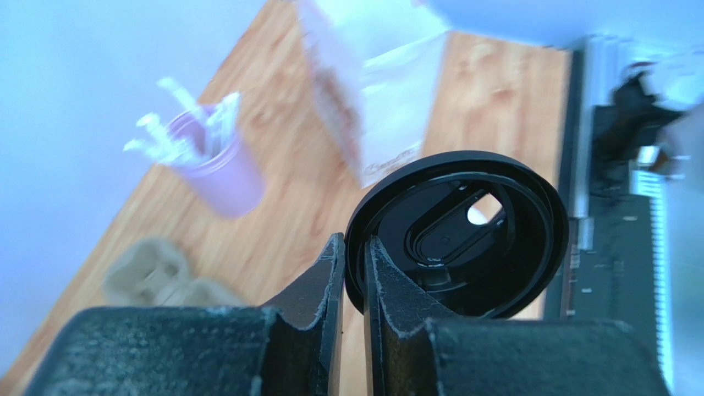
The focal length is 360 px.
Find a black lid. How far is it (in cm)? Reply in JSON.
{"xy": [482, 265], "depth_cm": 16.4}
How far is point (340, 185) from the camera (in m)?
0.625
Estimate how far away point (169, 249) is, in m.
0.514
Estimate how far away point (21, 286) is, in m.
0.494
